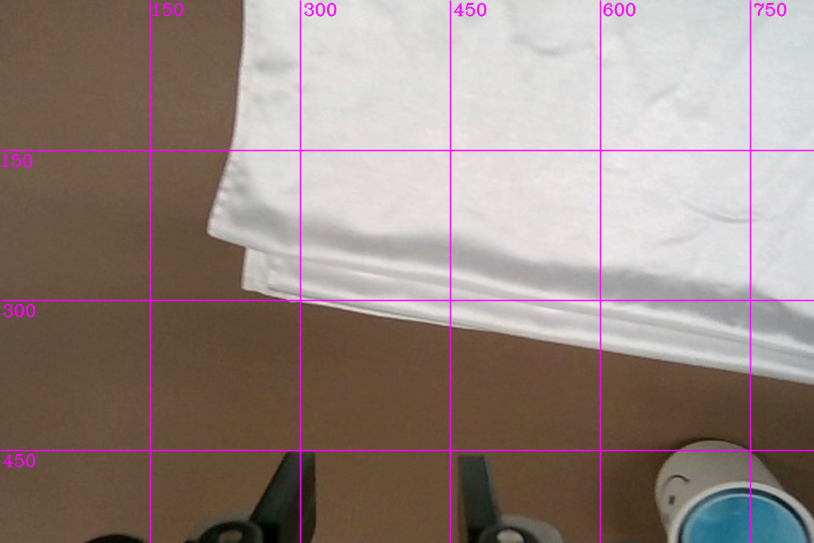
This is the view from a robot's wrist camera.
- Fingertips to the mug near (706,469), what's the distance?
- 35.9 cm
